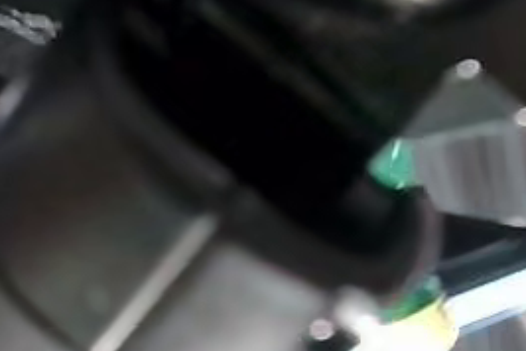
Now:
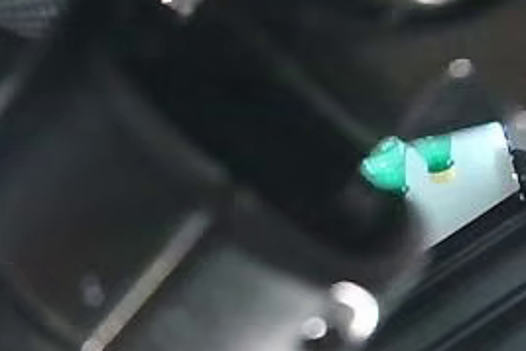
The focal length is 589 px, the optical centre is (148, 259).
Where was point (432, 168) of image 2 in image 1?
out of view
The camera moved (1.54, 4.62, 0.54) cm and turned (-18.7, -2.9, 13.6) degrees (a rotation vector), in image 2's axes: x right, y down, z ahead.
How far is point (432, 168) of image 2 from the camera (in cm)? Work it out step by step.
Match in image 1: out of view, so can't triangulate
Depth by eye ≈ 62.3 cm
